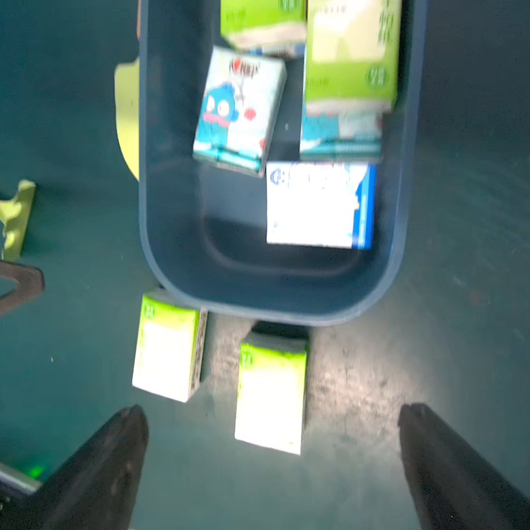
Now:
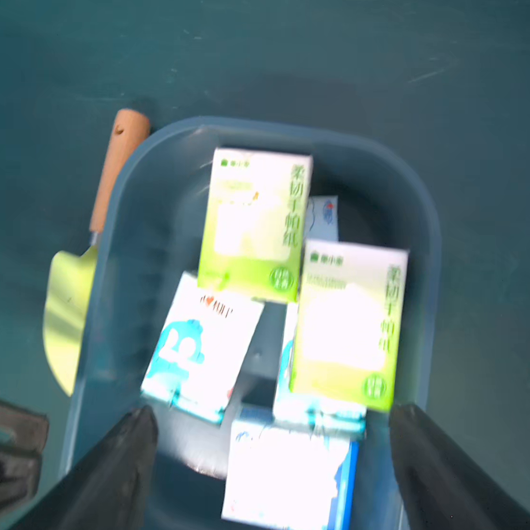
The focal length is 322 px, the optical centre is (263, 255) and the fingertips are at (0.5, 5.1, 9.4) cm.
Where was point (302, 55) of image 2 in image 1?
out of view
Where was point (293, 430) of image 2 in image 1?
[317, 162]
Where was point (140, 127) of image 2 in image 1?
out of view
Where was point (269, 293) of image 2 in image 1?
[279, 15]
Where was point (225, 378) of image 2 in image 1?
[257, 129]
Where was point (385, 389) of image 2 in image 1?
[388, 77]
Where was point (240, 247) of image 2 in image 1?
out of view
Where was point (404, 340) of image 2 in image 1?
[404, 26]
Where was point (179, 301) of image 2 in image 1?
[213, 72]
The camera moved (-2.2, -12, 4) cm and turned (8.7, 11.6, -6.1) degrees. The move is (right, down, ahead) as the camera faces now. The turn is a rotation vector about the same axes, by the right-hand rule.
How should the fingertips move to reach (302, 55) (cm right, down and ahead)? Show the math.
Match in image 1: out of view, so can't triangulate
Depth ≈ 23.3 cm
Right of the camera ≈ 2.8 cm
Down from the camera ≈ -13.5 cm
From the fingertips = (right, down, depth) − fingertips = (2.8, -13.5, 23.3) − (0.5, 5.1, 9.4) = (2.3, -18.6, 13.9) cm
Between the fingers? no
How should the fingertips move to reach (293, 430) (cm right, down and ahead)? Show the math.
Match in image 1: (317, 162)
Lens distortion: small, but non-square pixels can throw off triangulation
Depth ≈ 19.0 cm
Right of the camera ≈ 1.8 cm
Down from the camera ≈ 9.6 cm
From the fingertips = (right, down, depth) − fingertips = (1.8, 9.6, 19.0) − (0.5, 5.1, 9.4) = (1.3, 4.5, 9.6) cm
Between the fingers? no
